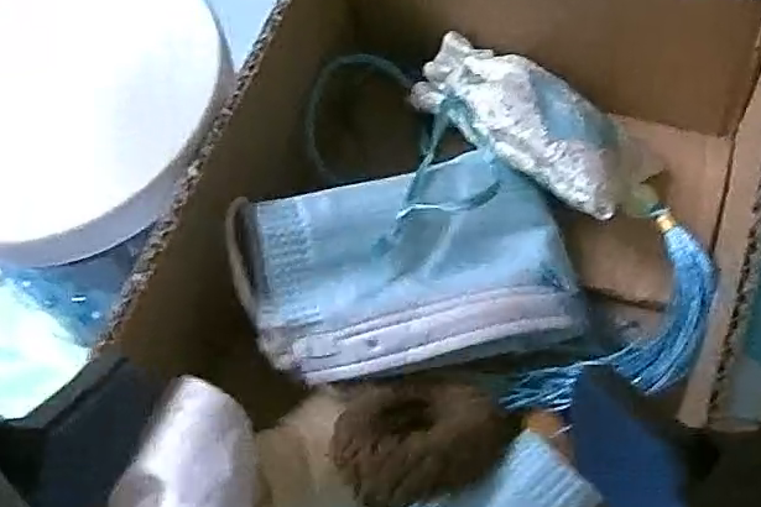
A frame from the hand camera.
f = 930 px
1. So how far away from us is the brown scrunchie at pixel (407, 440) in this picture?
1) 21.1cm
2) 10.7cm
1
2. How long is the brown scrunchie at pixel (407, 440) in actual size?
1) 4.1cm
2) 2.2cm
1
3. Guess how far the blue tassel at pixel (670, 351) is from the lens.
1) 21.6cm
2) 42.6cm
1
